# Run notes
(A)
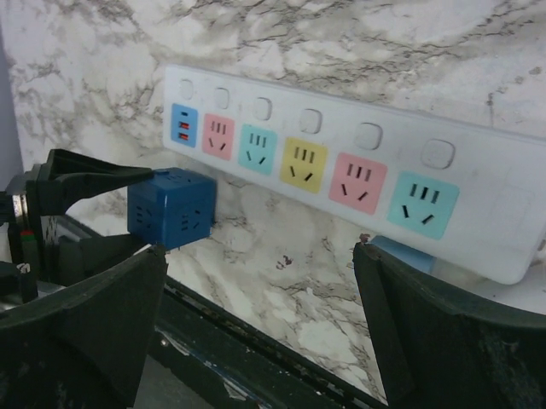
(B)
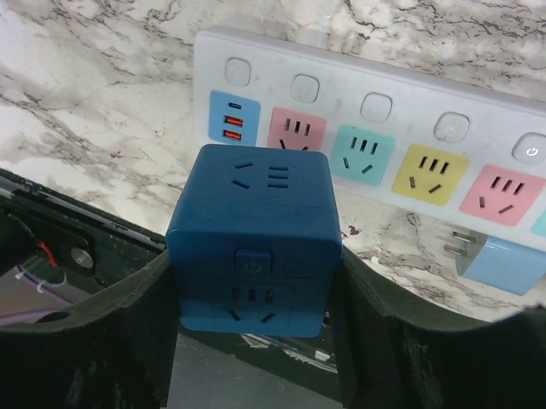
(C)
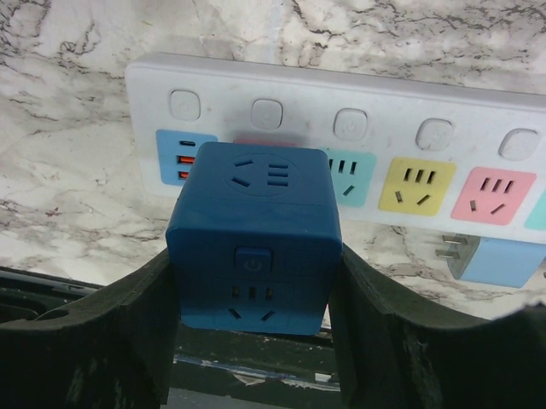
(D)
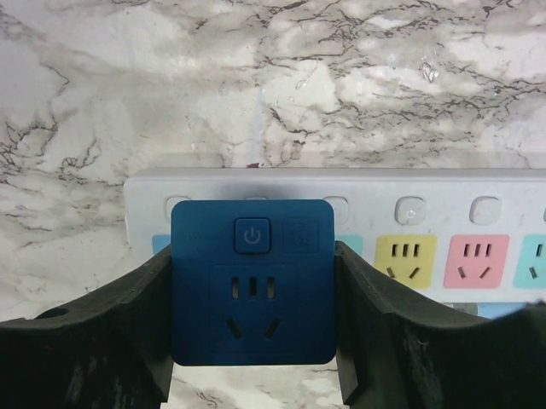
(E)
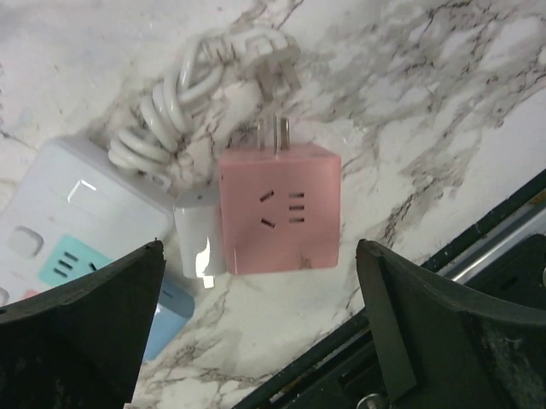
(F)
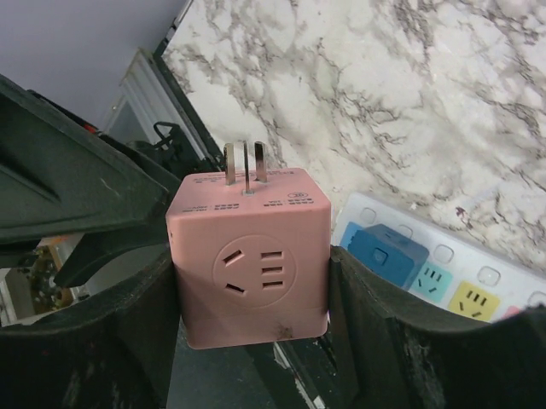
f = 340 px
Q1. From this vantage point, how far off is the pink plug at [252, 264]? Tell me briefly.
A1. That's 12.1 centimeters.

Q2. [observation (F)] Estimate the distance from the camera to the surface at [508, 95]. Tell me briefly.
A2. 31.4 centimeters.

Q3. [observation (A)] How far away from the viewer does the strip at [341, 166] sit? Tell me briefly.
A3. Depth: 22.1 centimeters.

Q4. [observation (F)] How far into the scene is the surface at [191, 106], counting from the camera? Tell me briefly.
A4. Estimated at 56.9 centimeters.

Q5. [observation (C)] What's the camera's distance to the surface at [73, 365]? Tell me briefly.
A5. That's 6.1 centimeters.

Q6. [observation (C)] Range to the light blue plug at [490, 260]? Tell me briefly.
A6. Close to 21.0 centimeters.

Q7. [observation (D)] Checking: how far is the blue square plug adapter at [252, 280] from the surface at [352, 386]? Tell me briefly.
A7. Around 4.9 centimeters.

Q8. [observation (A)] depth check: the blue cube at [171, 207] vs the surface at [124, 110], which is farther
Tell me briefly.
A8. I think the surface at [124, 110].

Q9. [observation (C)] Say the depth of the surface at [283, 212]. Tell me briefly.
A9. That's 11.9 centimeters.

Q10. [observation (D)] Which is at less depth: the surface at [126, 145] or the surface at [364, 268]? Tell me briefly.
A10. Should be the surface at [364, 268].

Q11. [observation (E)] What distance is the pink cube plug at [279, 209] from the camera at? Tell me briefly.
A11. It's roughly 16.5 centimeters from the lens.

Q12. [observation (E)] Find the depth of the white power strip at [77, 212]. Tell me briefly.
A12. The white power strip at [77, 212] sits about 18.3 centimeters away.

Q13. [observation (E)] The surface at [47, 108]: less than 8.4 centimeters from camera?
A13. No

